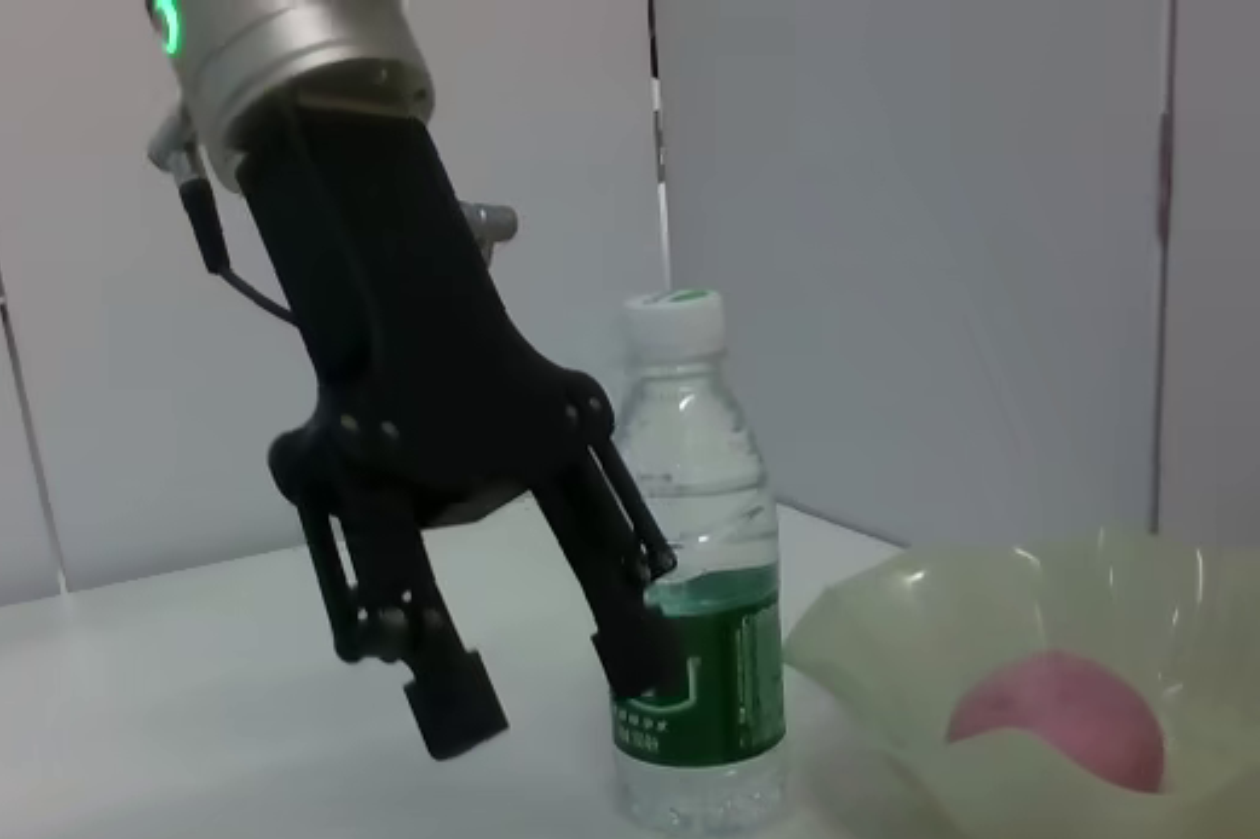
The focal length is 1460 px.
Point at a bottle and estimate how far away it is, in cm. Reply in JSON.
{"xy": [697, 748], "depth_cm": 47.2}
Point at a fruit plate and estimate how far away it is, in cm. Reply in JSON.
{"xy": [903, 639], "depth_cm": 54.3}
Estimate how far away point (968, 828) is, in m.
0.451
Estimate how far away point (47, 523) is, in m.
0.836
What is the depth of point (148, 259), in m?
0.816
